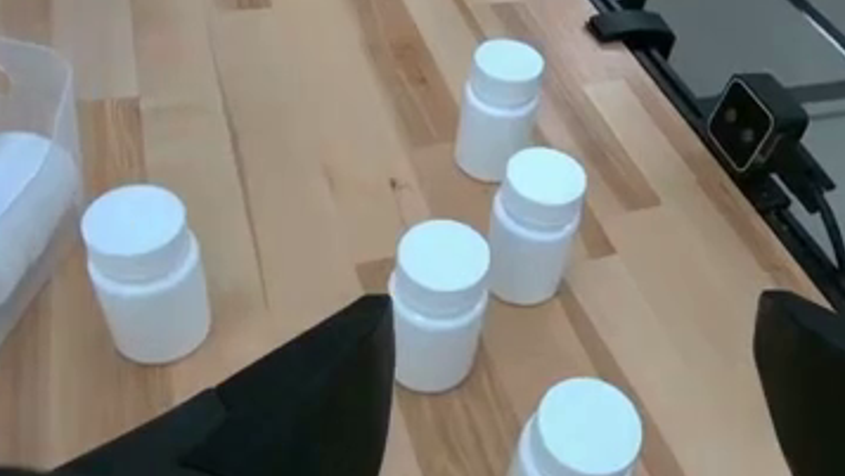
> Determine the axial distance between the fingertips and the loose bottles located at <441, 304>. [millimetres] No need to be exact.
The remaining forward travel before the fingers are even with the loose bottles located at <441, 304> is 161 millimeters.
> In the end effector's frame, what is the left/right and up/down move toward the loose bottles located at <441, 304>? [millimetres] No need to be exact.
The sideways and vertical offset from the gripper's axis to the loose bottles located at <441, 304> is 38 millimeters left and 82 millimeters down.
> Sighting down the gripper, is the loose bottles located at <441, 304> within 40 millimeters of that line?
no
